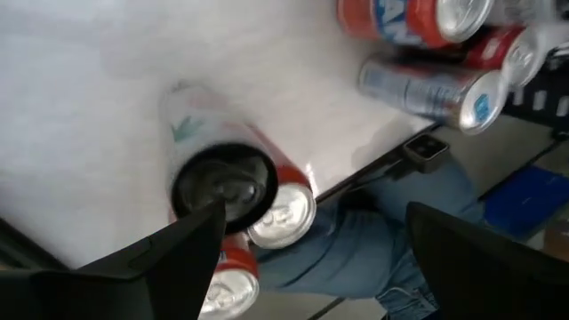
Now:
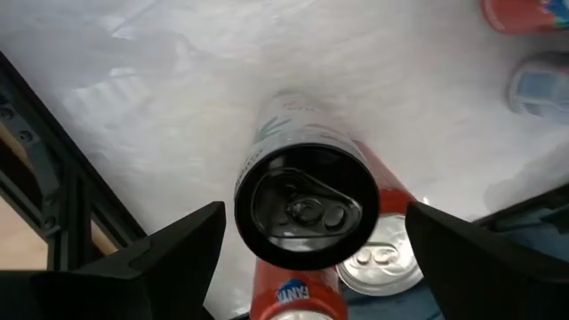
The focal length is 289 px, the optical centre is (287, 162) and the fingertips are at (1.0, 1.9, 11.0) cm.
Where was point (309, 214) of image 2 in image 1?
[230, 193]
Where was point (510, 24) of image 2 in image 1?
[356, 32]
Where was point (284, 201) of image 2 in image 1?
[211, 187]
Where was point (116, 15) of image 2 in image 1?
out of view
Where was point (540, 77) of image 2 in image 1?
[377, 73]
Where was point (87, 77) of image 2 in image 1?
out of view
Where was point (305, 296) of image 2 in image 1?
[224, 259]
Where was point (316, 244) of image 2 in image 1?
[235, 214]
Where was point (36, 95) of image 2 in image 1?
out of view
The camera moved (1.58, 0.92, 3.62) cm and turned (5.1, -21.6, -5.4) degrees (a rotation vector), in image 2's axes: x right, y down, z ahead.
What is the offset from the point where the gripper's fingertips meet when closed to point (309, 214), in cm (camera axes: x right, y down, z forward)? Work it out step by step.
In image 1: (230, 193)
Lens distortion: small
With the camera's turn undone = (230, 193) rotated by (-5.1, 21.6, 5.4) degrees = (336, 219)
Shift in x = 336 − 309 = 27 px
Pixels from centre = 336 − 287 = 49 px
Depth = (focal length × move right − pixels from centre × move ahead) ÷ shift = (289 × 1.58 − 49 × 3.62) ÷ 27 = (456.62 − 177.38) ÷ 27 = 279.24 ÷ 27 = 10.3 cm
Right of the camera = (x − centre x) × depth ÷ focal length = (309 − 287) × 10.3 ÷ 289 = 0.8 cm
Down from the camera = (y − centre y) × depth ÷ focal length = (214 − 162) × 10.3 ÷ 289 = 1.9 cm
From the fingertips = (right, down, depth) − fingertips = (0.8, 1.9, 10.3) − (1.0, 1.9, 11.0) = (-0.2, 0.0, -0.7) cm
Would the fingertips close on that exact spot? yes
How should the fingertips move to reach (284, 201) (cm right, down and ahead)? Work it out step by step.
In image 1: (211, 187)
Lens distortion: small
With the camera's turn undone = (211, 187) rotated by (-5.1, 21.6, 5.4) degrees = (318, 210)
Shift in x = 318 − 284 = 34 px
Pixels from centre = 318 − 287 = 31 px
Depth = (focal length × move right − pixels from centre × move ahead) ÷ shift = (289 × 1.58 − 31 × 3.62) ÷ 34 = (456.62 − 112.22) ÷ 34 = 344.4 ÷ 34 = 10.1 cm
Right of the camera = (x − centre x) × depth ÷ focal length = (284 − 287) × 10.1 ÷ 289 = -0.1 cm
Down from the camera = (y − centre y) × depth ÷ focal length = (201 − 162) × 10.1 ÷ 289 = 1.4 cm
From the fingertips = (right, down, depth) − fingertips = (-0.1, 1.4, 10.1) − (1.0, 1.9, 11.0) = (-1.1, -0.5, -0.9) cm
Would the fingertips close on that exact spot? yes
